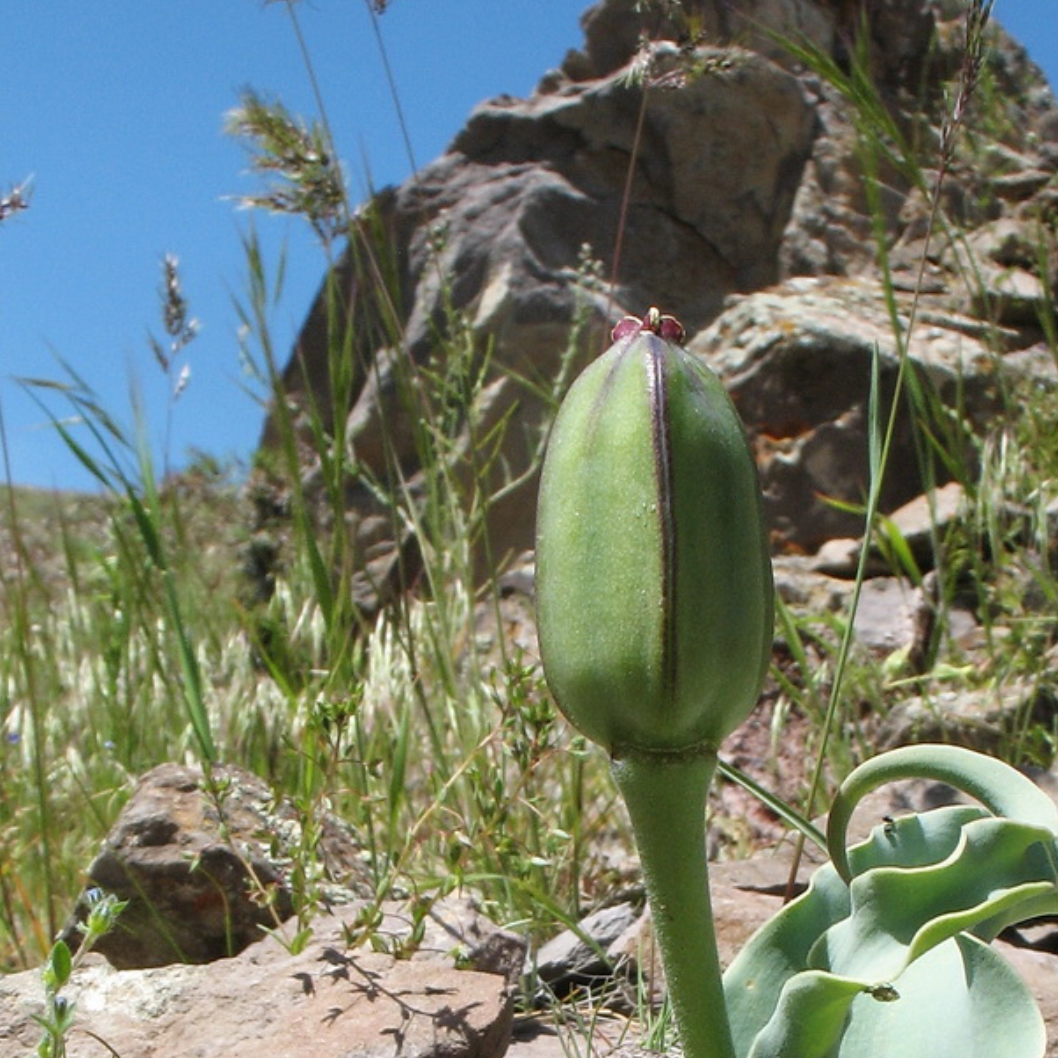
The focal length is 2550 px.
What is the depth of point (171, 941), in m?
0.780
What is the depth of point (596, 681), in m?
0.440
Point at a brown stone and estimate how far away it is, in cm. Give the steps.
Pixel: (215, 867)
Opposite edges: (88, 886), (359, 847)
Size in pixels = sqrt((359 - 88)^2 + (886 - 847)^2) = 274 px
True size ≈ 8.4 cm
Depth = focal length * true size / size in pixels = 2550 * 8.4 / 274 = 78.2 cm
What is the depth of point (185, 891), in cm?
78.6
